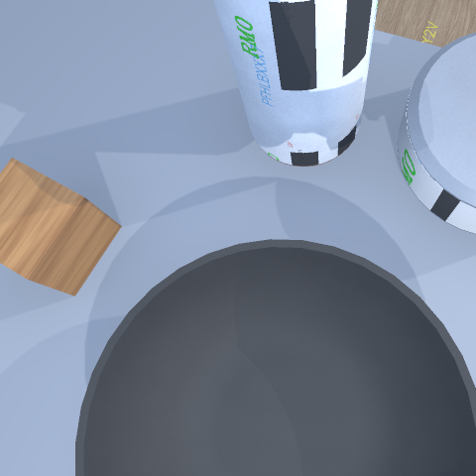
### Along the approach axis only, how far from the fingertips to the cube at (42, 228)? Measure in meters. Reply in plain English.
The gripper's remaining advance to be level with the cube at (42, 228) is 0.106 m.

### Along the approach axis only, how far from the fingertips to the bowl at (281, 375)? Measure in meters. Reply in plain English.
The gripper's remaining advance to be level with the bowl at (281, 375) is 0.104 m.

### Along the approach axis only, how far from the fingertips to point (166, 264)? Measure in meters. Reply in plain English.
The gripper's remaining advance to be level with point (166, 264) is 0.134 m.

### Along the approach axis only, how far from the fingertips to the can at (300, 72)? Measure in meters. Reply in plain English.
The gripper's remaining advance to be level with the can at (300, 72) is 0.091 m.

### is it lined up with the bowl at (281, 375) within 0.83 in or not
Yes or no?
No.

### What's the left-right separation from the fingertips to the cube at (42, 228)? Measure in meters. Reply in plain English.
To line the gripper up with the cube at (42, 228), it needs to move 0.091 m to the left.

